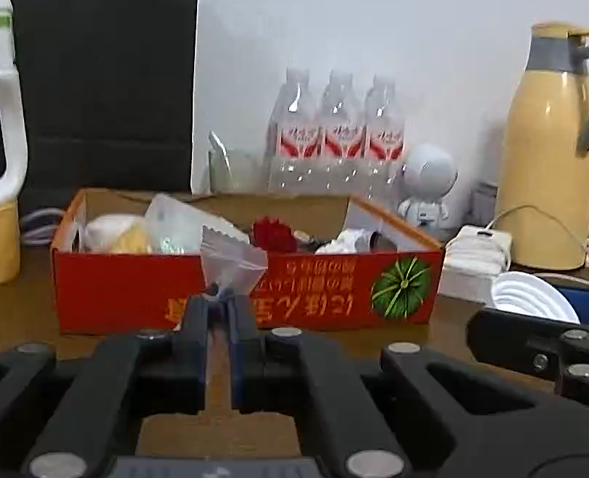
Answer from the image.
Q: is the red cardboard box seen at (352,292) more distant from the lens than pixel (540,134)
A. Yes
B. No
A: B. No
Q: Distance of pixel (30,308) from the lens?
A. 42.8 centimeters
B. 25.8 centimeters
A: A. 42.8 centimeters
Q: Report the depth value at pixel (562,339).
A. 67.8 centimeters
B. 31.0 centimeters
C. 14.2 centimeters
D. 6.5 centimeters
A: C. 14.2 centimeters
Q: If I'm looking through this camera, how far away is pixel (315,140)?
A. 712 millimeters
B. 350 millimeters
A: A. 712 millimeters
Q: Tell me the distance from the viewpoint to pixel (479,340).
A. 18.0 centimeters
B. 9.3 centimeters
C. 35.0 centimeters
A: A. 18.0 centimeters
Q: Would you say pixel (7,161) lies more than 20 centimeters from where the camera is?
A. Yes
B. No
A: A. Yes
